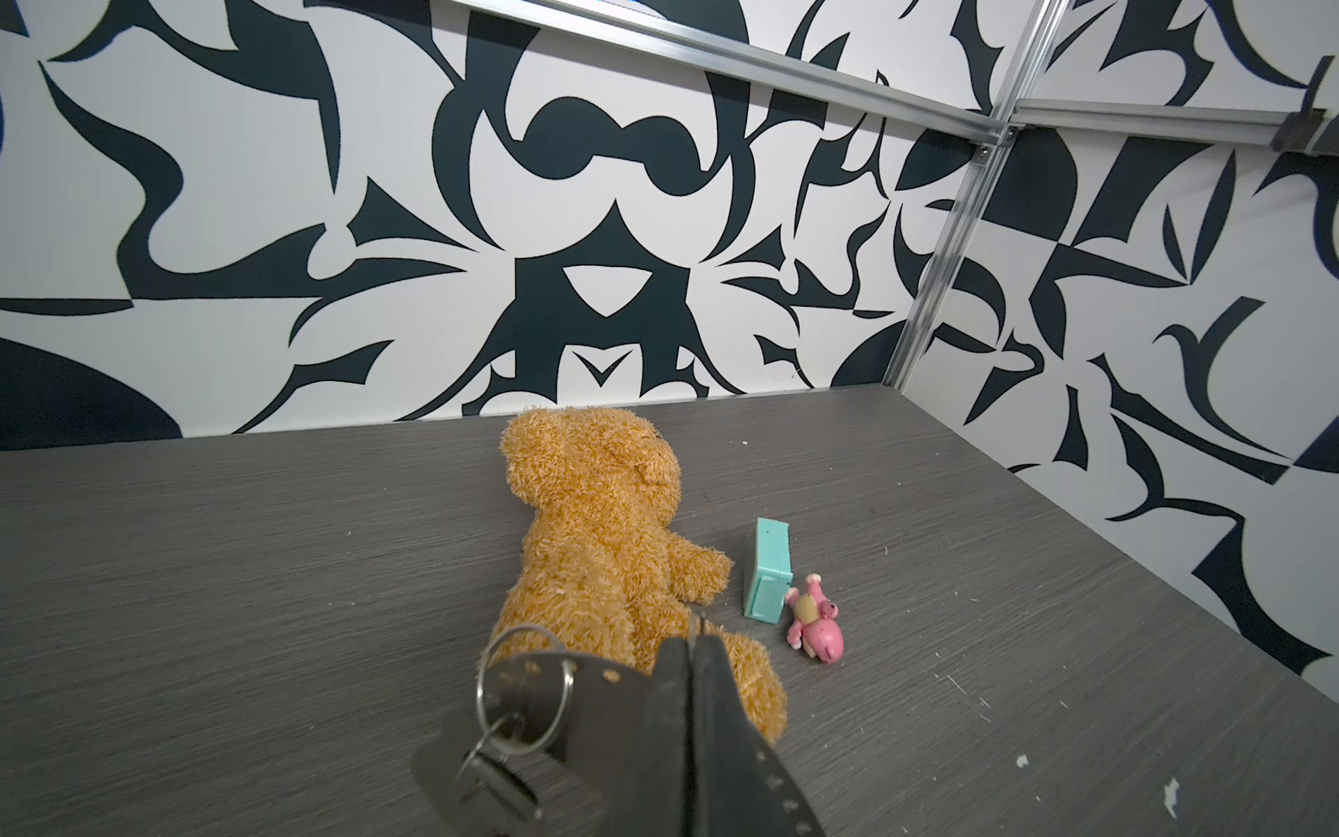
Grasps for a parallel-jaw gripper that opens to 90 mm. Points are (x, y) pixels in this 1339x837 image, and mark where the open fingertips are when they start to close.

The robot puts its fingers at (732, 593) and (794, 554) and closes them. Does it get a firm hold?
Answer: Yes

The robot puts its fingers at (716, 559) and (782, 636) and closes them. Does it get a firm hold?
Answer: No

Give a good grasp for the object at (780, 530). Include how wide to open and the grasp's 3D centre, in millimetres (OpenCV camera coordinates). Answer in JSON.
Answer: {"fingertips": [[722, 588], [799, 557]], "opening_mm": 90, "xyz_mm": [68, 143, 416]}

